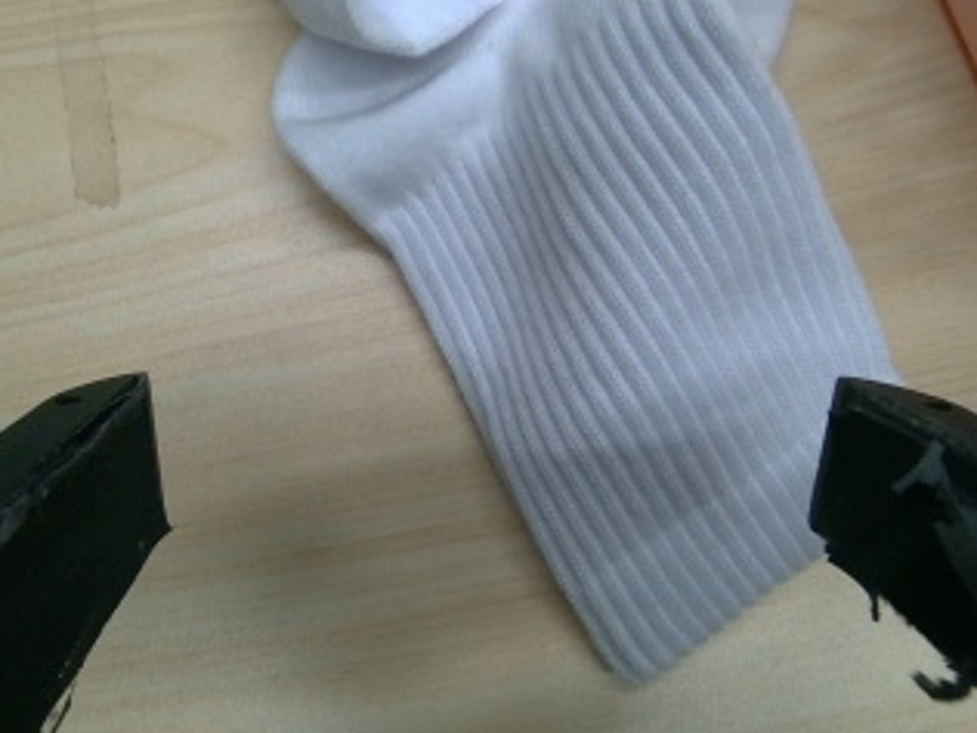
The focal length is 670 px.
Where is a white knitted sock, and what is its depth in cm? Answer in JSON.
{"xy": [567, 162], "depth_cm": 11.2}
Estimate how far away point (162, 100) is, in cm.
14.4
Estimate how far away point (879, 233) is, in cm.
13.7
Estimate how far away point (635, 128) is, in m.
0.106
